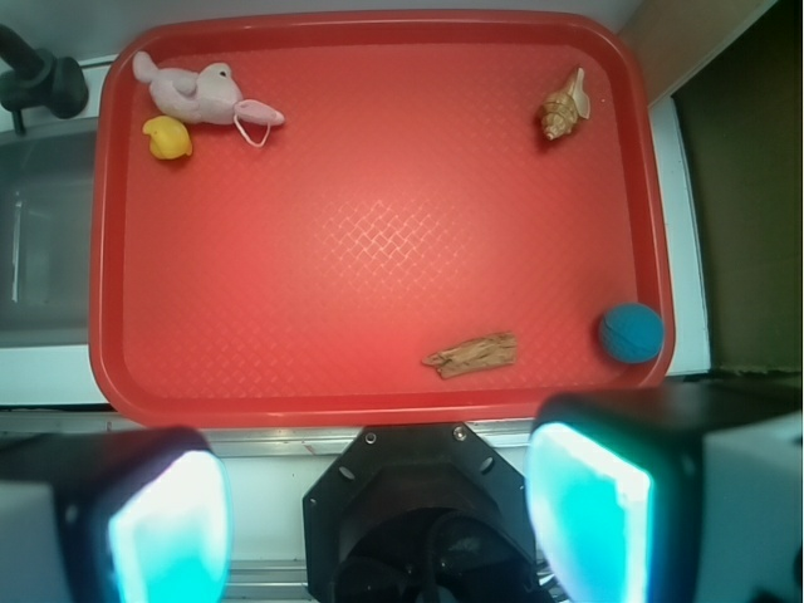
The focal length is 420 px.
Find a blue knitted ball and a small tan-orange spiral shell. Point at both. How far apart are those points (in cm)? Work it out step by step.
Blue knitted ball: at (631, 331), depth ≈ 31.3 cm
Small tan-orange spiral shell: at (565, 104), depth ≈ 33.0 cm
Difference in the image plane ≈ 18.9 cm
Depth difference = 33.0 − 31.3 = 1.7 cm
Distance = √(difference in the image plane² + depth difference²) = √(18.9² + 1.7²) = 19.0 cm
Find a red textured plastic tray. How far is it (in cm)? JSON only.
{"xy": [378, 250], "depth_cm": 34.0}
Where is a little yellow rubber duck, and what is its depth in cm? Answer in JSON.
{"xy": [167, 136], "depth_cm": 32.8}
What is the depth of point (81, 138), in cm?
35.8
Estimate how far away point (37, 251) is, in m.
0.351
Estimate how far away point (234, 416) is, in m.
0.313
